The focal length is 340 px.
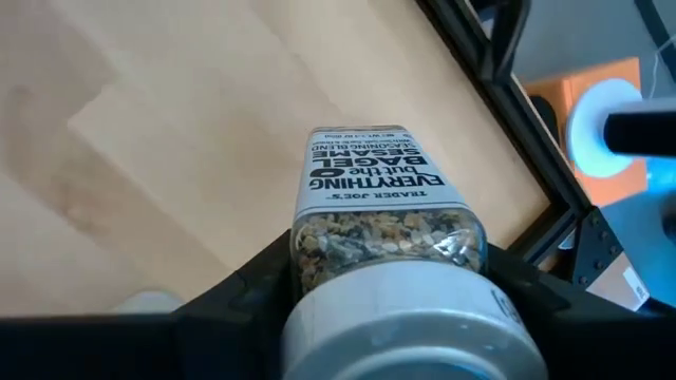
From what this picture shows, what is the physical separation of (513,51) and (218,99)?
218 millimetres

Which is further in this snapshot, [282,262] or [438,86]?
[438,86]

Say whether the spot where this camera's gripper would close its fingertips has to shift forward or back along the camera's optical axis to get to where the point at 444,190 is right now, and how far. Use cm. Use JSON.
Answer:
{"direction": "back", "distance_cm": 2.0}

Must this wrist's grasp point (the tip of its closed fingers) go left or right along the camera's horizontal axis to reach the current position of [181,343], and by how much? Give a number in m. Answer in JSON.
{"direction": "left", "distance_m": 0.029}

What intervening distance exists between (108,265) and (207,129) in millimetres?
117

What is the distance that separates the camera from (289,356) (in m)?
0.060

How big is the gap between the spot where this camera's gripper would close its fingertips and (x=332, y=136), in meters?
0.049

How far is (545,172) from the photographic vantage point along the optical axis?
0.311 meters

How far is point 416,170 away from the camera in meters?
0.101

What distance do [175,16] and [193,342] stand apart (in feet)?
0.794

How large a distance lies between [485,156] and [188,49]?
249mm

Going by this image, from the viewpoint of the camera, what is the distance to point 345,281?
0.065 metres

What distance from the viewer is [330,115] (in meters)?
0.261

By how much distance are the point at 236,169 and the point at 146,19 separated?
111 mm

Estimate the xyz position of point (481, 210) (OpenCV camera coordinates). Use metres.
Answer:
(0.128, 0.018, 0.310)

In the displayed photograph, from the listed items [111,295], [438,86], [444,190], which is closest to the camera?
[444,190]

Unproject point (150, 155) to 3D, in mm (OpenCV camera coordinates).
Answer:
(-128, -24, 234)

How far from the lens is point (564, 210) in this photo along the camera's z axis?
1.059 feet

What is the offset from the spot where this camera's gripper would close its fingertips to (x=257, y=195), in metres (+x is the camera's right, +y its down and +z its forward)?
(-0.071, -0.015, 0.148)

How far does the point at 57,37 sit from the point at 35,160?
0.256ft

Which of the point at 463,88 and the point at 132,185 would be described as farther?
the point at 463,88

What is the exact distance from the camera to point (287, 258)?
0.279ft

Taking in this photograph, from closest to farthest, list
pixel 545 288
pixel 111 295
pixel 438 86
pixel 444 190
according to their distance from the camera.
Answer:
pixel 545 288 → pixel 444 190 → pixel 111 295 → pixel 438 86

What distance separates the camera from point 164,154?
23.6 centimetres

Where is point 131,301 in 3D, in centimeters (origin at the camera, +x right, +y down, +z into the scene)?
(-14.7, 7.8, 24.3)

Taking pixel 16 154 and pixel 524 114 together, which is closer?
pixel 16 154

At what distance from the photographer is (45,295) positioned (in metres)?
0.230
